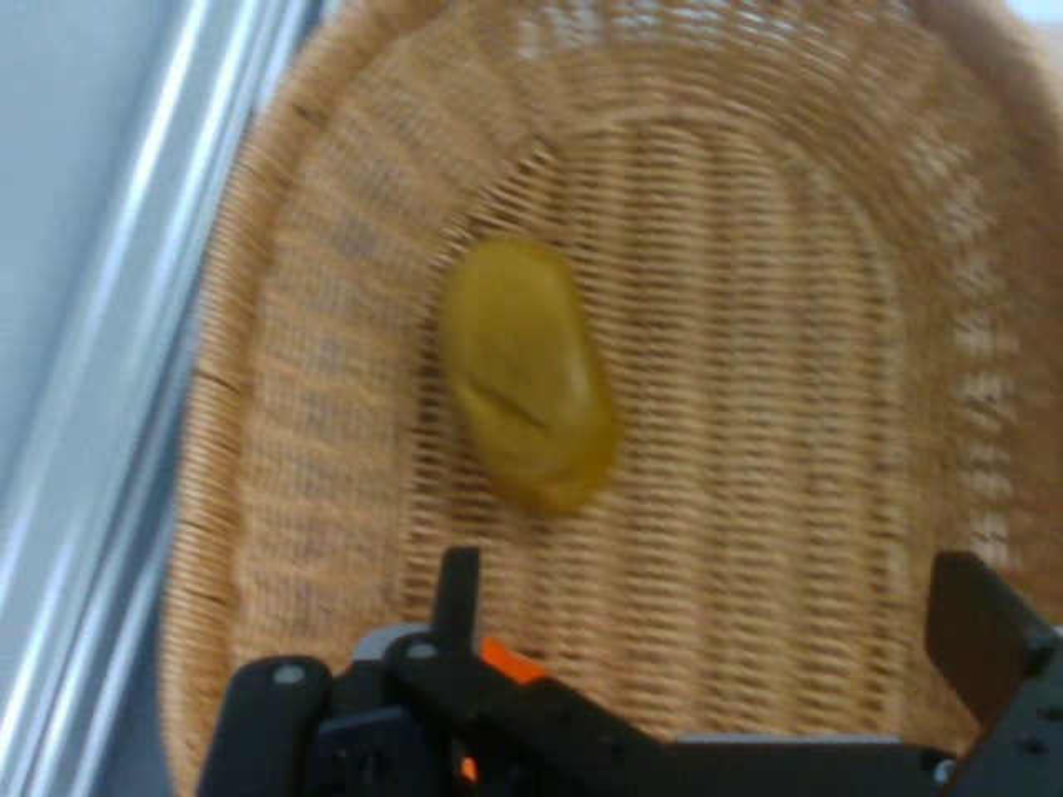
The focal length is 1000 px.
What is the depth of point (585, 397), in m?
0.302
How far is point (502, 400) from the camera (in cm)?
30.5
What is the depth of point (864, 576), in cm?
32.2
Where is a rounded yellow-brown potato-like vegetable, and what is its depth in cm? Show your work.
Location: (522, 361)
Edge pixels: (482, 245), (571, 509)
Span in the image = sqrt((571 - 482)^2 + (509 - 245)^2) = 279 px
Real span ≈ 8.8 cm
Depth = focal length * real span / span in the image = 1000 * 8.8 / 279 = 31.5 cm
